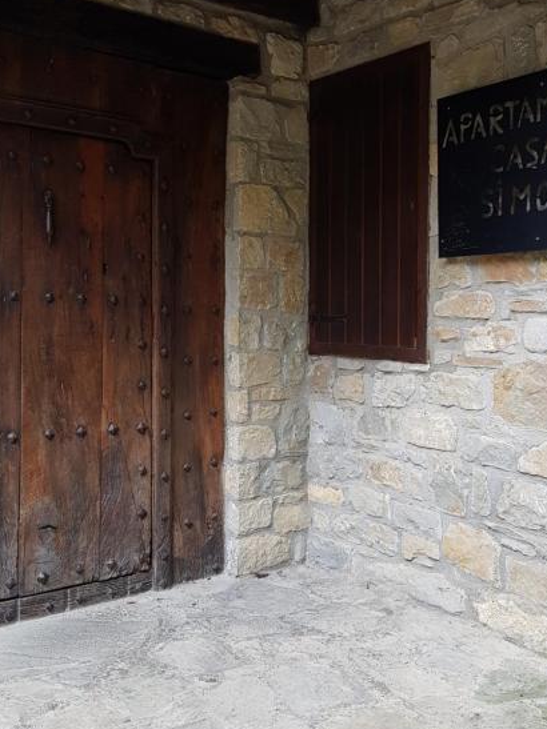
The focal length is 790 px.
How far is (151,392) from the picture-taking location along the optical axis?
3055 mm

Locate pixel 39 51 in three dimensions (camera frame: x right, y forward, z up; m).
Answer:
(-0.81, 2.73, 1.09)

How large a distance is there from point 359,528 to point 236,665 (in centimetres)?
92

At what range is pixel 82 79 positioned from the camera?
2826 mm

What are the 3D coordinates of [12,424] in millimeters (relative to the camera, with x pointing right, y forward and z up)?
(-902, 2752, -207)

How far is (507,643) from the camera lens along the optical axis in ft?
8.73

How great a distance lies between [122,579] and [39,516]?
1.40ft

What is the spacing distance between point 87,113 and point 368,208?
113 centimetres

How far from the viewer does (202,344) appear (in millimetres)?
3173

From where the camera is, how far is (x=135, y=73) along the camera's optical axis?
2952mm

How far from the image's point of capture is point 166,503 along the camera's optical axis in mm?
3097

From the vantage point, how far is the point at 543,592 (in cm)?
257

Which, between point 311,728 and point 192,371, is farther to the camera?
point 192,371

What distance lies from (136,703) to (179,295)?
4.89 ft

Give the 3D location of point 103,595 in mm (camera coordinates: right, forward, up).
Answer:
(-636, 2987, -863)

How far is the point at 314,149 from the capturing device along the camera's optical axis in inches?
132

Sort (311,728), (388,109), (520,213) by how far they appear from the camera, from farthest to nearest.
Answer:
1. (388,109)
2. (520,213)
3. (311,728)

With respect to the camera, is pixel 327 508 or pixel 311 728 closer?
pixel 311 728

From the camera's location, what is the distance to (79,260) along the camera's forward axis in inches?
113

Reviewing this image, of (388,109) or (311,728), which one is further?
(388,109)

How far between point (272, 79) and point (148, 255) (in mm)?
946

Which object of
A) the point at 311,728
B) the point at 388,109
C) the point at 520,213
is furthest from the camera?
the point at 388,109

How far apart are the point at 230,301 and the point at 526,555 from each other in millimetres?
1478
